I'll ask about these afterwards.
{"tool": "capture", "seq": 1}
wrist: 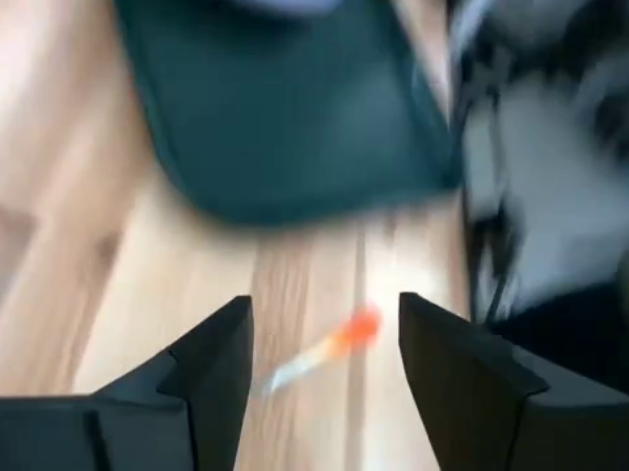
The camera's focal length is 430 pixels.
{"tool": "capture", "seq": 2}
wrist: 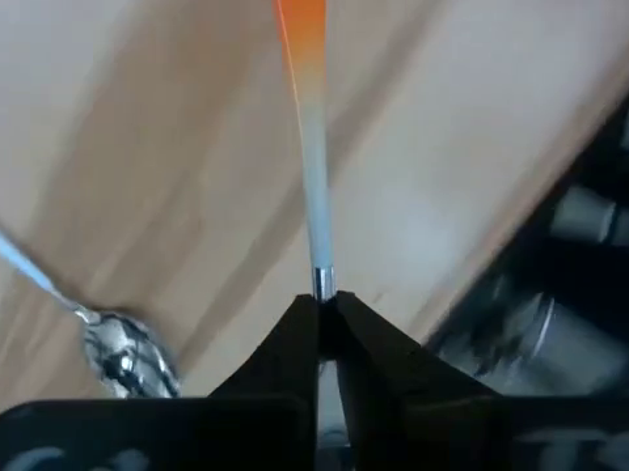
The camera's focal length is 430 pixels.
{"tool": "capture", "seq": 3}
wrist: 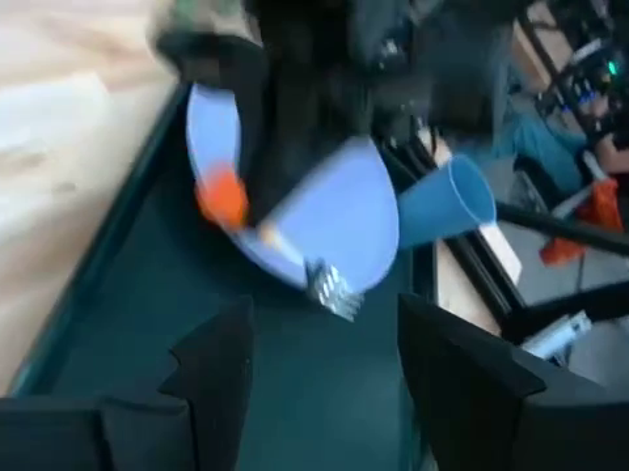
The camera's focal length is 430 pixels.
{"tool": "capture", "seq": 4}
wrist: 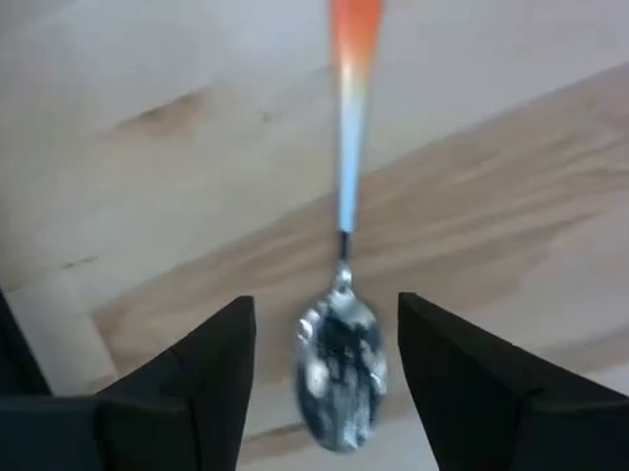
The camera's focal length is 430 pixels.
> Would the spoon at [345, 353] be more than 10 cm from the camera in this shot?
yes
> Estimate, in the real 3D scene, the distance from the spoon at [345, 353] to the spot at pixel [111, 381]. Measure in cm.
10.3
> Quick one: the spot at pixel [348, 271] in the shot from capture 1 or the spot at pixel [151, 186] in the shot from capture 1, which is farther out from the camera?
spot at pixel [348, 271] in the shot from capture 1
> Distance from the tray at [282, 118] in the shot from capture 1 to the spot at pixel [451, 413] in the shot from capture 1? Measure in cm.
31.8
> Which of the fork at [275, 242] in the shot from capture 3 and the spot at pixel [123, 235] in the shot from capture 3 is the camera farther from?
fork at [275, 242] in the shot from capture 3
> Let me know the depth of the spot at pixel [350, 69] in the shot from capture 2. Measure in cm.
18.8
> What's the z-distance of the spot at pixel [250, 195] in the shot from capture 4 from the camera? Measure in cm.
16.1
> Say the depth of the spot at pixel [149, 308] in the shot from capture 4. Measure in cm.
17.0
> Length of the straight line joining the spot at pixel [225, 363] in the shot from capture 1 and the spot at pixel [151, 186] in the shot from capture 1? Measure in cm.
22.5
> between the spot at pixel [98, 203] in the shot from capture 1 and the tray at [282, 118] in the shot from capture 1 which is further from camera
tray at [282, 118] in the shot from capture 1
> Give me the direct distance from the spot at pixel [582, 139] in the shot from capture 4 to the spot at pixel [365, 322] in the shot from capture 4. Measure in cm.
10.2
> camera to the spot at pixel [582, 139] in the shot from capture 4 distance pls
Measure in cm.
15.8
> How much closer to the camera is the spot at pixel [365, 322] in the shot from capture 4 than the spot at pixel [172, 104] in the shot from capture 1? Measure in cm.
14.2
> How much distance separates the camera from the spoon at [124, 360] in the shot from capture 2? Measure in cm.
19.6
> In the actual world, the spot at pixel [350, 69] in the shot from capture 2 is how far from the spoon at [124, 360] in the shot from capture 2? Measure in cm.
17.1
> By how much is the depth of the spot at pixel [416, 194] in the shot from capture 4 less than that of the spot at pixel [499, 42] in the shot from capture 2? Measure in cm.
5.0
